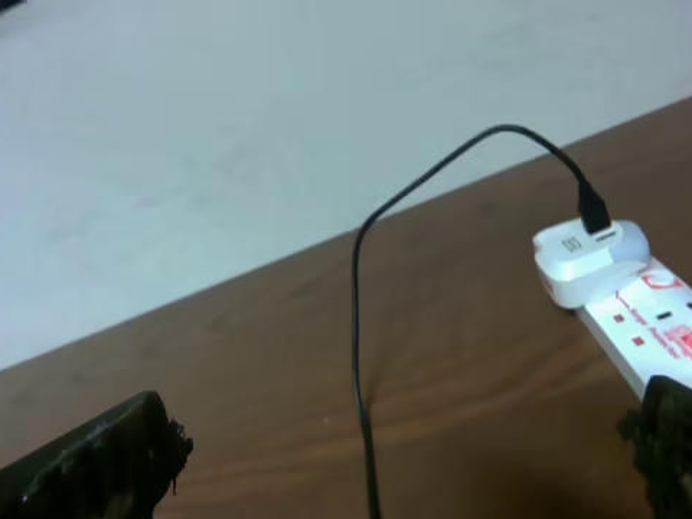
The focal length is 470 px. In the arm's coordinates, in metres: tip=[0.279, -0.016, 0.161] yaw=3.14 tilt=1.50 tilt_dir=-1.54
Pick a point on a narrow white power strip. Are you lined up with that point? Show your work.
Narrow white power strip: at (663, 333)
Where the gripper would land, going straight down: below the image
Error right in the image ≈ 0.110 m
Error up in the image ≈ 0.148 m
Image right, in the arm's axes = (cos(yaw), sin(yaw)) = (cos(3.14), sin(3.14)) = (-1.000, 0.002)
Image up, in the arm's axes = (-sin(yaw), cos(yaw)) = (-0.002, -1.000)
Move = error right * image right + error up * image up = 0.110 * (-1.000, 0.002) + 0.148 * (-0.002, -1.000) = (-0.110, -0.148) m
Target = tip + move = (0.279, -0.016) + (-0.110, -0.148) = (0.169, -0.164) m
Length of the move = sqrt((-0.110)^2 + (-0.148)^2) = 0.184 m
Lined up (within 0.02 m)? 0.184 >= 0.02, so no
